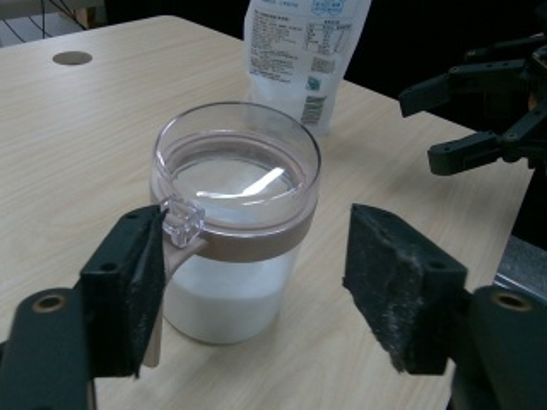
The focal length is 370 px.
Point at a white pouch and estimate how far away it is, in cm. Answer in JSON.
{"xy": [301, 38], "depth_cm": 32.4}
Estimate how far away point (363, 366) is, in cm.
20.6
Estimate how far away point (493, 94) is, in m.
0.296
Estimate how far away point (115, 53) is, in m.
0.516
